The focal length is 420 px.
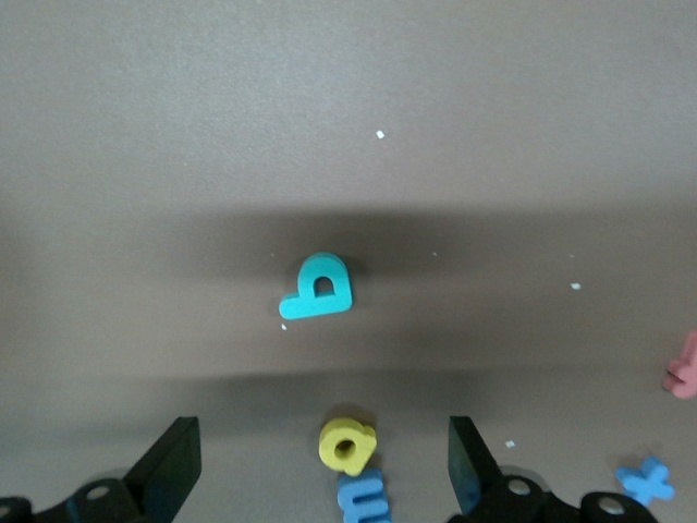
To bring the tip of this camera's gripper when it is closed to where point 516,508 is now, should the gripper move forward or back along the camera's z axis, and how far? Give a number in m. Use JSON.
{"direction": "back", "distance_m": 0.068}

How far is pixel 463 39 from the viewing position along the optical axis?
0.541ft

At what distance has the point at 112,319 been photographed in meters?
0.185

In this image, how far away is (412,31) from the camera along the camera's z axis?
6.42 inches

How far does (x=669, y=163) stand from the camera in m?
0.183

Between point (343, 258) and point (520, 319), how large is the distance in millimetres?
88

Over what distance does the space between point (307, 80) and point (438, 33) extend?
5.4cm

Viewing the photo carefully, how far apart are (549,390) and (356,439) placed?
9.8 centimetres

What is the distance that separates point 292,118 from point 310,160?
0.059 ft

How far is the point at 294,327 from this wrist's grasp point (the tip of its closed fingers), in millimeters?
47

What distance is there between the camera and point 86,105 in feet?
0.533

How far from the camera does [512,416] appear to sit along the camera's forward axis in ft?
0.690

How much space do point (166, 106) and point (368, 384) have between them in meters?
0.148

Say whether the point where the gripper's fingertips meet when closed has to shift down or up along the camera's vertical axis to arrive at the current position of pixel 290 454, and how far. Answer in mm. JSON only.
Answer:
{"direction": "down", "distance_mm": 31}

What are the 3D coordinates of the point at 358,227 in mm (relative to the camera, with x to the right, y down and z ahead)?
(3, -17, 181)

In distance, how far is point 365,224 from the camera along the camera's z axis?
0.181 meters

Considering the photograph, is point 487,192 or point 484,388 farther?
point 484,388

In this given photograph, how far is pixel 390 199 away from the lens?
7.05 inches

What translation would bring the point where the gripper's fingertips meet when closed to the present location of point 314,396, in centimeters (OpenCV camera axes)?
(-0.8, -0.1, 3.6)

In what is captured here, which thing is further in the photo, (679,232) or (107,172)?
(679,232)

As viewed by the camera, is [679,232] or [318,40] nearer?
[318,40]

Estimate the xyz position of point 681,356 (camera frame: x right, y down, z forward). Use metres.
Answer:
(0.163, 0.045, 0.207)

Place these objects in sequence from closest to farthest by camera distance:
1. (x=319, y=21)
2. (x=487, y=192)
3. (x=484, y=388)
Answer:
1. (x=319, y=21)
2. (x=487, y=192)
3. (x=484, y=388)

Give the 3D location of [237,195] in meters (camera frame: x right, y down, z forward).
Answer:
(-0.047, -0.029, 0.175)

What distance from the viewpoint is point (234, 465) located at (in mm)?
208

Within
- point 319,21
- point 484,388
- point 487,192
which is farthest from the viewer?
point 484,388

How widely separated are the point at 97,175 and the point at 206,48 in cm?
6.7
